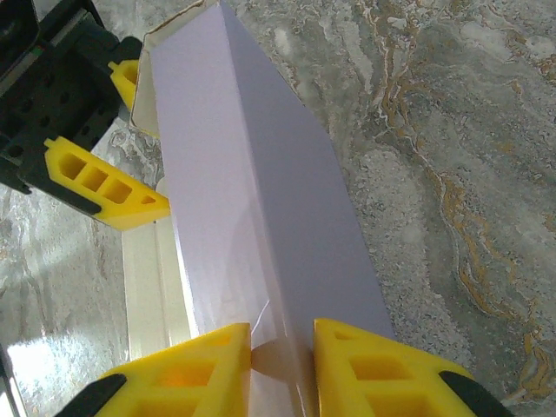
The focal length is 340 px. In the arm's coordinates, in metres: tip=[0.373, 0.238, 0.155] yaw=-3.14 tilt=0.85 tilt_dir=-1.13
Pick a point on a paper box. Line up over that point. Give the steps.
Paper box: at (273, 255)
Where the gripper would land: (283, 337)
Error right in the image ≈ -0.002 m
Error up in the image ≈ 0.022 m
Image right, in the arm's axes = (cos(yaw), sin(yaw)) = (cos(-3.14), sin(-3.14)) = (-1.000, -0.002)
Image up, in the arm's axes = (-sin(yaw), cos(yaw)) = (0.002, -1.000)
Move = error right × image right + error up × image up = -0.002 × (-1.000, -0.002) + 0.022 × (0.002, -1.000) = (0.002, -0.022) m
New position = tip + move = (0.373, 0.238) + (0.002, -0.022) = (0.375, 0.216) m
Length of the move = √(0.002² + (-0.022)²) = 0.022 m
Lined up before moving (within 0.02 m)? 0.022 ≥ 0.02, so no
